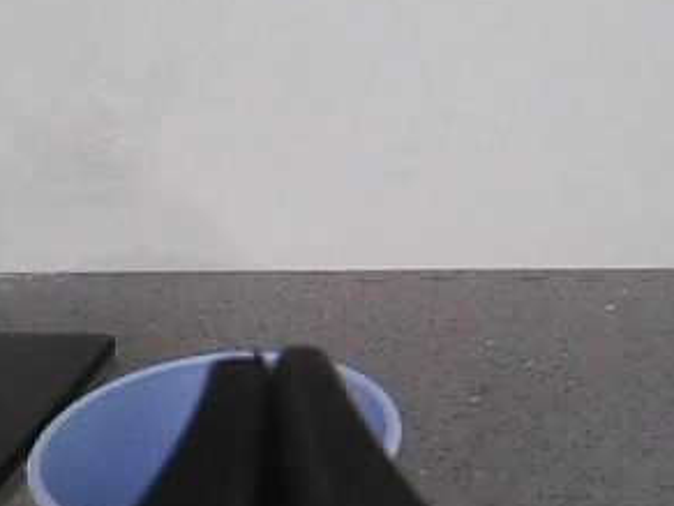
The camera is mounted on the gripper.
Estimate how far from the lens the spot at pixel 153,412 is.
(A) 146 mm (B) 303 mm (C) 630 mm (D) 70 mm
B
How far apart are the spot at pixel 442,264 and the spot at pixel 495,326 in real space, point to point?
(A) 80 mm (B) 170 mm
A
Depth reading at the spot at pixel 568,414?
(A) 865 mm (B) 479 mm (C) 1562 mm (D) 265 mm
B
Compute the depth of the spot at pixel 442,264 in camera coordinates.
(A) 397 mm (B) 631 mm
B
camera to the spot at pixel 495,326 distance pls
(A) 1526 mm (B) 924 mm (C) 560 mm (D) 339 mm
C
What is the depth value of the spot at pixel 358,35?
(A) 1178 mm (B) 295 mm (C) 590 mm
C
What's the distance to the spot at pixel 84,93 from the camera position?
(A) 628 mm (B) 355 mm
A
